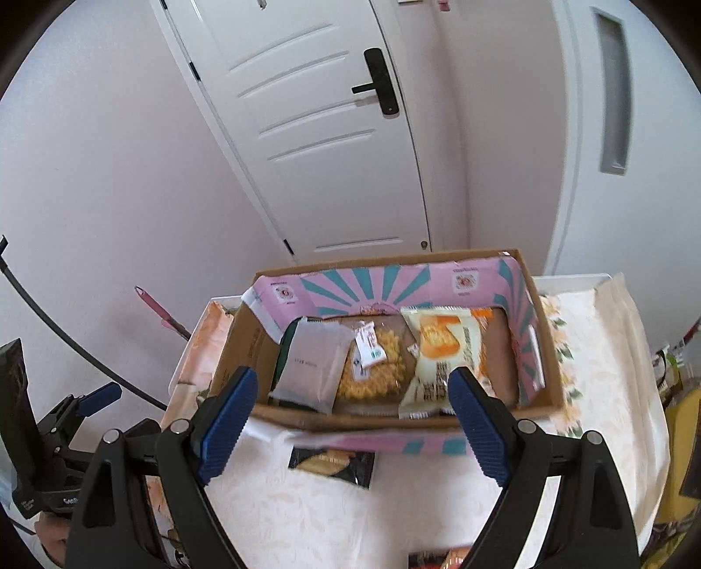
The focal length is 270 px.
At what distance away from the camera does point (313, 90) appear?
30.36 inches

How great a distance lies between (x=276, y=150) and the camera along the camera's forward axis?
3.277 ft

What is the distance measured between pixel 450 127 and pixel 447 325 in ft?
2.98

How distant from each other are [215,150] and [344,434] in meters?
1.24

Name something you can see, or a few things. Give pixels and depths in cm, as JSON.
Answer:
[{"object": "cardboard box", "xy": [548, 350], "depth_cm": 16.7}, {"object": "yellow snack bag", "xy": [386, 372], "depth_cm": 27.9}, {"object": "pale orange-printed bag", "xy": [443, 350], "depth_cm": 24.0}, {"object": "grey pouch", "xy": [312, 360], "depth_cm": 27.9}, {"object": "small white sachet", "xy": [369, 345], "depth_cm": 29.1}]

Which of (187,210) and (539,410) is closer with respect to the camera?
(539,410)

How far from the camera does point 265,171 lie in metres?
1.08

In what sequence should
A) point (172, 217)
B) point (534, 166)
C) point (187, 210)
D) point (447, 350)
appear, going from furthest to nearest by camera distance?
point (187, 210)
point (172, 217)
point (534, 166)
point (447, 350)

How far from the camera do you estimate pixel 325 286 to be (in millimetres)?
321

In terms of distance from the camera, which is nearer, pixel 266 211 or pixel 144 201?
pixel 144 201

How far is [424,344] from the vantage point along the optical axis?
24.9cm

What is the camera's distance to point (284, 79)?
0.74 m

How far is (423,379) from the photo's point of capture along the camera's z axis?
0.766ft

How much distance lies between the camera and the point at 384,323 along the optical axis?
33.9 centimetres

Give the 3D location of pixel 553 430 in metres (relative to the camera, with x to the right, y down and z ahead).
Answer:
(0.211, 0.138, 0.196)

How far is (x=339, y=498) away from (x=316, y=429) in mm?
103

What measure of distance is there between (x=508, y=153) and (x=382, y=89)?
24.36 inches

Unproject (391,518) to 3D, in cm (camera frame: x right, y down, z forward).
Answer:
(3.9, 21.6, 19.8)
